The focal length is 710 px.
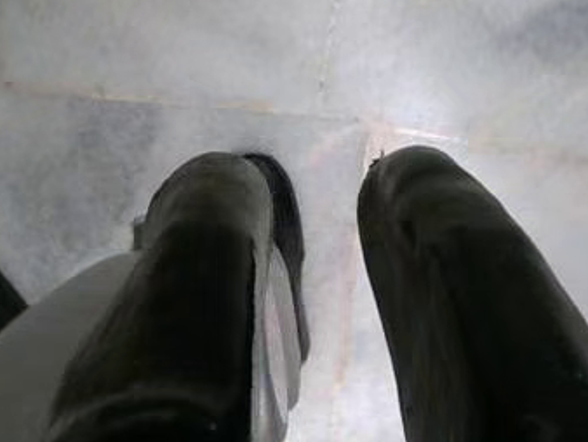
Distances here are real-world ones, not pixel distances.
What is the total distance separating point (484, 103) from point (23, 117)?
15.76 inches

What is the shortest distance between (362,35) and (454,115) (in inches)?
4.17

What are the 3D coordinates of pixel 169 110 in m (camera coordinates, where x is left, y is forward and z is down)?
(0.107, 0.607, -0.095)

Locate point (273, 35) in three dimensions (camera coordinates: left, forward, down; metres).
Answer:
(0.017, 0.602, -0.158)

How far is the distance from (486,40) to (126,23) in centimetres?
30.8

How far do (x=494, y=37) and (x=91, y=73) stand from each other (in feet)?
1.142

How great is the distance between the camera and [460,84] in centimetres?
61.0

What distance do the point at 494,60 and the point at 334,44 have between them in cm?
14.0

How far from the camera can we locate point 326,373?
63.8 cm

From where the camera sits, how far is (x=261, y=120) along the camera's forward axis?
60.9 cm

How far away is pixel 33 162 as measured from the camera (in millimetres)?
611

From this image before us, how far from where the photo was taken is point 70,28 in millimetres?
598

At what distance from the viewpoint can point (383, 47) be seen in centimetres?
60.5

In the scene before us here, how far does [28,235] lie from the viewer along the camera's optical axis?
618 mm

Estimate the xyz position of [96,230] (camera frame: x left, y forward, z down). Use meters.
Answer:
(0.175, 0.618, 0.008)

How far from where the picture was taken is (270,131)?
61.1 centimetres

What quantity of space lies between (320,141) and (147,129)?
151mm

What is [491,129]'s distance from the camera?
615 millimetres
